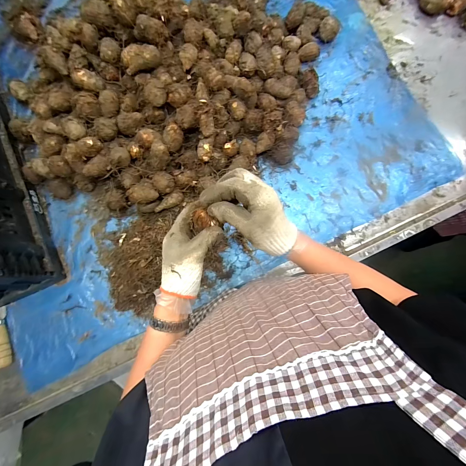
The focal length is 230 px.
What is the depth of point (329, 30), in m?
0.567
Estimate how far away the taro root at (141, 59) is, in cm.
48.0
